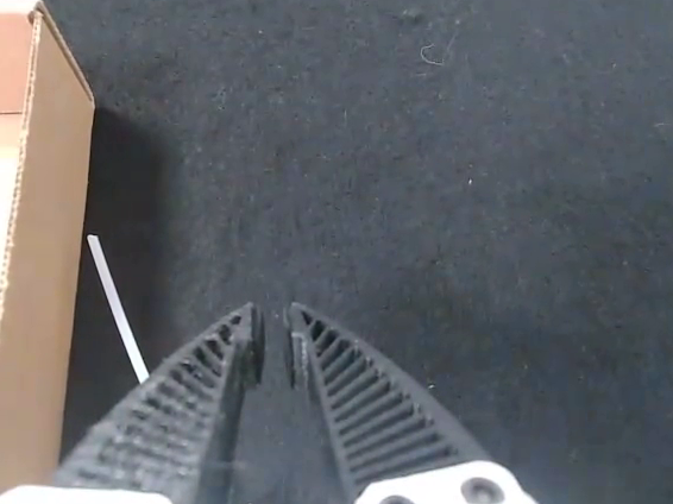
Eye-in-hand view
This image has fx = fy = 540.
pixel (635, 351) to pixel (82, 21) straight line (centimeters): 25.5
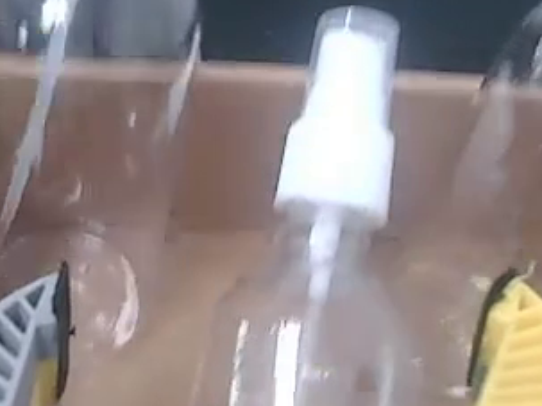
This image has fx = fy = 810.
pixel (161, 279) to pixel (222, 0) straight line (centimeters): 12.9
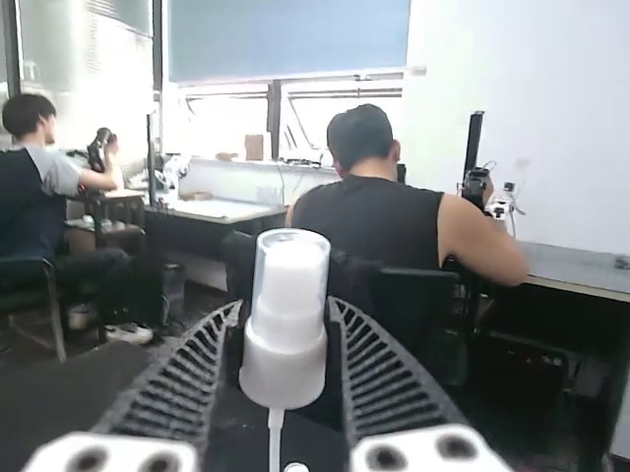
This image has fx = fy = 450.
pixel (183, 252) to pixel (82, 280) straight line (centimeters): 66.9
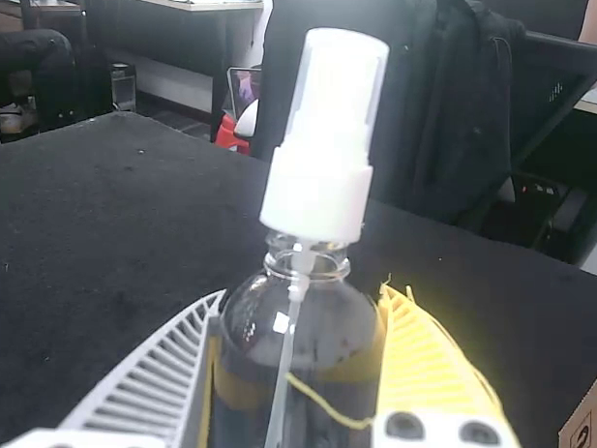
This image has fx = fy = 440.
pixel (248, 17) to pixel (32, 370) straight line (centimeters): 217.6
